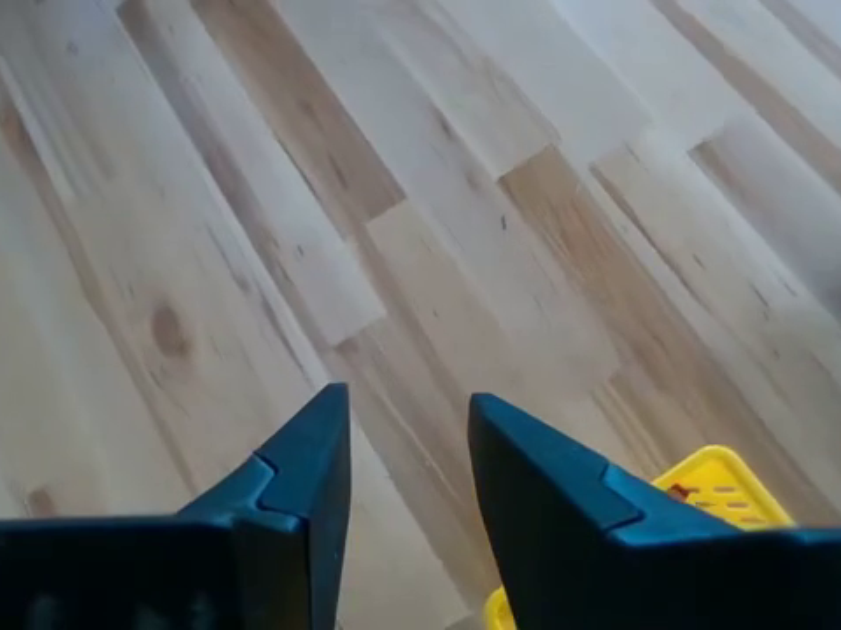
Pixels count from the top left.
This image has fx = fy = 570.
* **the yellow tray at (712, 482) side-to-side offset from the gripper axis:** 12 cm to the right.
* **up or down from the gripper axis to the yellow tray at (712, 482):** Down.
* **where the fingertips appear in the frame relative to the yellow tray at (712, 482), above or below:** Above.
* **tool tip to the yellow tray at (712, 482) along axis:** 9 cm.
